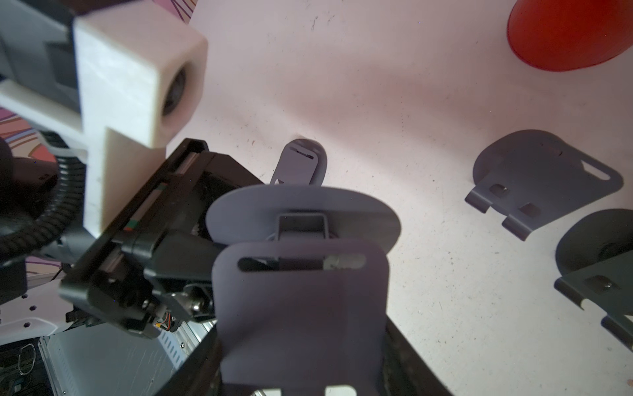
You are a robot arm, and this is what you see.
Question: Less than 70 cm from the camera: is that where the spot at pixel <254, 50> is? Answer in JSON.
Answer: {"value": true}

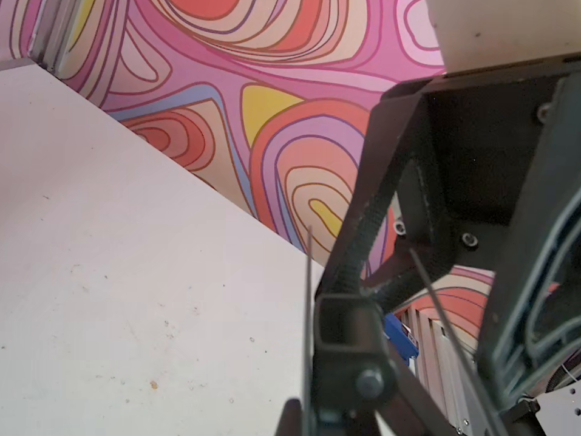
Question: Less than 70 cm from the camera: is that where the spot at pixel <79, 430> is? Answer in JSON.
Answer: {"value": true}

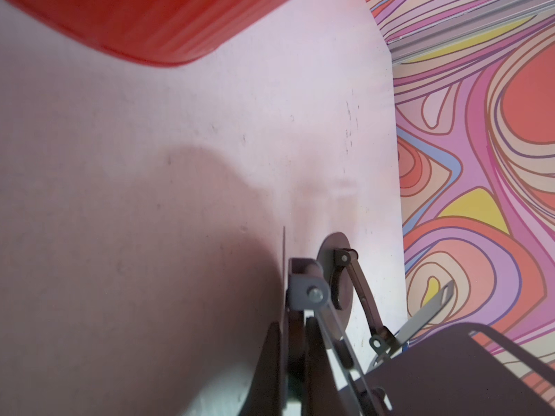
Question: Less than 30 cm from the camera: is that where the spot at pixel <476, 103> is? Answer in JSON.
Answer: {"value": false}

